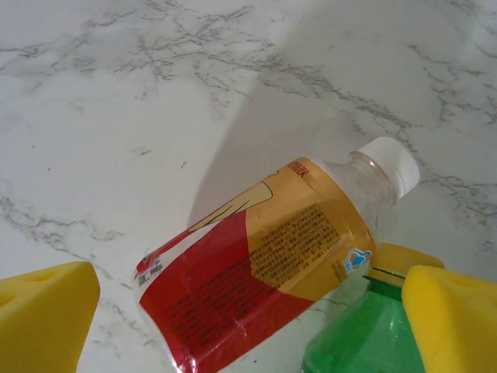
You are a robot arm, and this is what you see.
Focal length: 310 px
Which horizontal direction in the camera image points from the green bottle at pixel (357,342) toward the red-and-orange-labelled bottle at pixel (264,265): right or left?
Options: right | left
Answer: left
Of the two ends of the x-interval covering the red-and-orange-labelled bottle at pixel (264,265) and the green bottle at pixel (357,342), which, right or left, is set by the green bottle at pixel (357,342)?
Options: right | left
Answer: right
